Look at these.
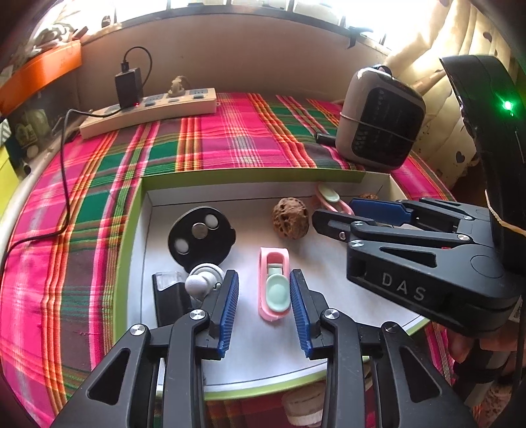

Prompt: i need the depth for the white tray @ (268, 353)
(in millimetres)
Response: 107 millimetres

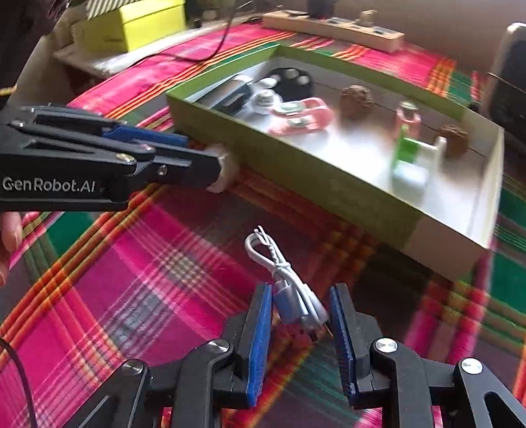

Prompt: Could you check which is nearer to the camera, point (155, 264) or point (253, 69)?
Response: Point (155, 264)

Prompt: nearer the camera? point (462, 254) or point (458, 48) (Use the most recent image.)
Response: Point (462, 254)

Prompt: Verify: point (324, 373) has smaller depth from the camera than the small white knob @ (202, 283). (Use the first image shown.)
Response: Yes

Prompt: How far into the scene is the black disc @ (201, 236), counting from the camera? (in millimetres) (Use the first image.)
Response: 123 millimetres

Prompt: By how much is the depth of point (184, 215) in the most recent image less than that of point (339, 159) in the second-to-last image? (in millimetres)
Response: 76 millimetres

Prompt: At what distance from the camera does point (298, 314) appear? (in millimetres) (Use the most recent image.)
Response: 108 millimetres

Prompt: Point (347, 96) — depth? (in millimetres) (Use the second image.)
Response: 211 millimetres

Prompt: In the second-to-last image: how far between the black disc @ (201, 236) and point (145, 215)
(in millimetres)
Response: 58 millimetres

